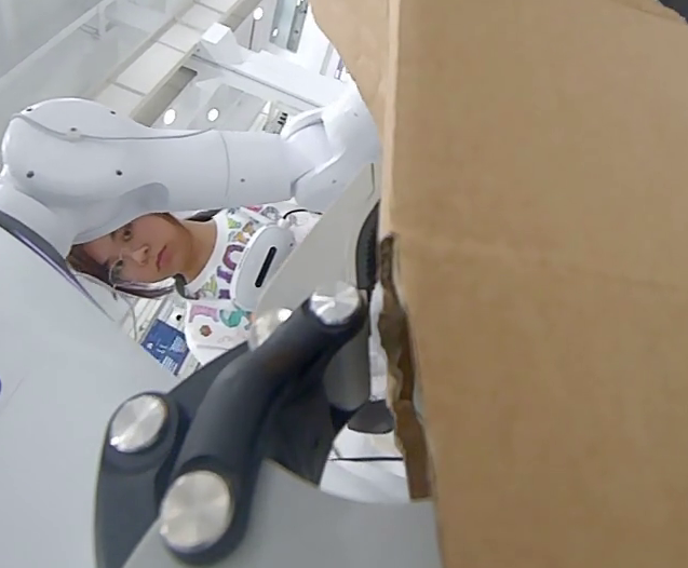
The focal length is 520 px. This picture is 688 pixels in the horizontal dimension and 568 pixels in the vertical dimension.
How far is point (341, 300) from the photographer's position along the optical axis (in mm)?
88

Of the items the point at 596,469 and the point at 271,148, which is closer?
the point at 596,469

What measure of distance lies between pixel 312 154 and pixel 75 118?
8.92 inches

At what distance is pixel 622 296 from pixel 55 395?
40.5 centimetres

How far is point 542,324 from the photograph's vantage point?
0.072 meters

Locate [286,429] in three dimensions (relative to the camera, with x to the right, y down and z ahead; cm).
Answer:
(-0.8, 2.0, 8.1)

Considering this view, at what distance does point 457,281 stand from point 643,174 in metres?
0.044

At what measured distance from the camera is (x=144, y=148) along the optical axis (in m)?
0.504

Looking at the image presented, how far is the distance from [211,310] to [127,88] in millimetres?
4813

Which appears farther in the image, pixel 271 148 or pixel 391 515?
pixel 271 148

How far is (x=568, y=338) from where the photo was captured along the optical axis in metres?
0.072

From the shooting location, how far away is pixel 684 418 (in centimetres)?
7.1

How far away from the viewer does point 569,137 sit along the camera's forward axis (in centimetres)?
8.3

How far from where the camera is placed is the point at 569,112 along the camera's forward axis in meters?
0.086

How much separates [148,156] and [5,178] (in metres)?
0.119

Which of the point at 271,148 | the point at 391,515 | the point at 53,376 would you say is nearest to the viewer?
the point at 391,515

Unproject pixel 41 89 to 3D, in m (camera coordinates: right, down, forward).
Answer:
(-2.674, -1.688, 4.528)

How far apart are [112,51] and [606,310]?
5834mm

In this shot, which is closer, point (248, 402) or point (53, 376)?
point (248, 402)

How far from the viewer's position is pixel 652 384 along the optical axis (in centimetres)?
7.2

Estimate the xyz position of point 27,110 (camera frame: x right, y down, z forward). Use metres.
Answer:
(-0.293, -0.158, 0.481)

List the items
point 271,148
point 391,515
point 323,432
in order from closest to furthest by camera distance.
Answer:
point 391,515 → point 323,432 → point 271,148

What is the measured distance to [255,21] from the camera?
5618 mm
